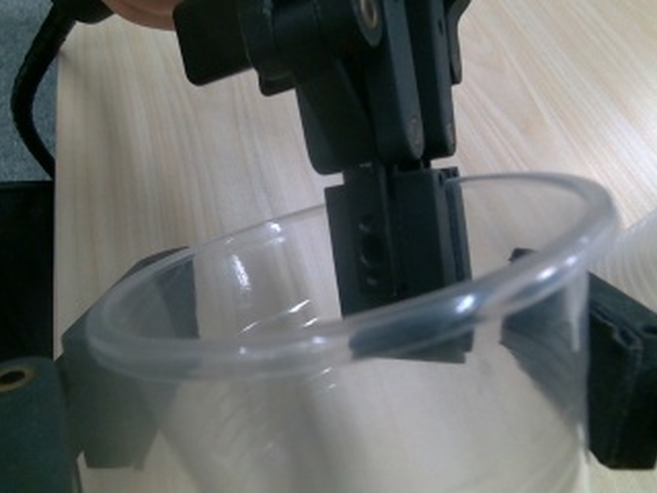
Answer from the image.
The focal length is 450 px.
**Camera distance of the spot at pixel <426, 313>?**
The camera's distance to the spot at pixel <426, 313> comes out to 7.0 cm.

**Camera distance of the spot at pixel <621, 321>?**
The camera's distance to the spot at pixel <621, 321> comes out to 7.6 cm.

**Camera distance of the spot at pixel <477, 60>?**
The camera's distance to the spot at pixel <477, 60> comes out to 28.7 cm.

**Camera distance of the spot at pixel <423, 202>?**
The camera's distance to the spot at pixel <423, 202> comes out to 8.3 cm.

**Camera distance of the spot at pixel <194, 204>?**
The camera's distance to the spot at pixel <194, 204> comes out to 18.9 cm.

